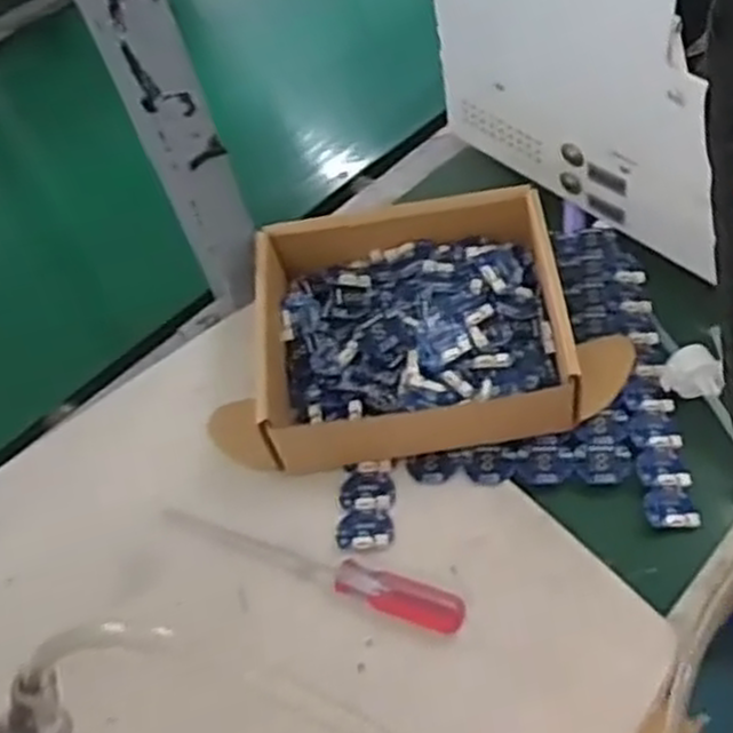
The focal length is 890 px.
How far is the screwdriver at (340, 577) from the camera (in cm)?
43.5
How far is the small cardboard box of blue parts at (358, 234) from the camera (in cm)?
50.2
